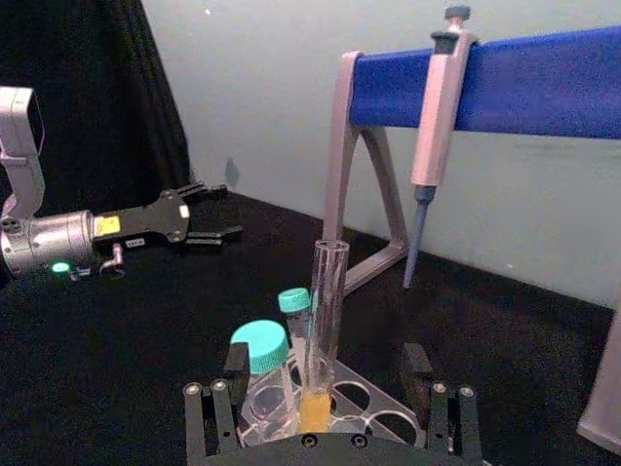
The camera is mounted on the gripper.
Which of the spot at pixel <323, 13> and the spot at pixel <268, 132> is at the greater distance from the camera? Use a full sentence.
Between the spot at pixel <323, 13> and the spot at pixel <268, 132>, the greater distance from the camera belongs to the spot at pixel <268, 132>.
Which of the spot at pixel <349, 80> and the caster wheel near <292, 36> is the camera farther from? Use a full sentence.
The camera can't see the caster wheel from here.
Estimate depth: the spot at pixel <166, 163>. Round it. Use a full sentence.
In this image, the depth of the spot at pixel <166, 163> is roughly 99 cm.
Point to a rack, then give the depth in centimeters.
<381, 423>, 30 cm
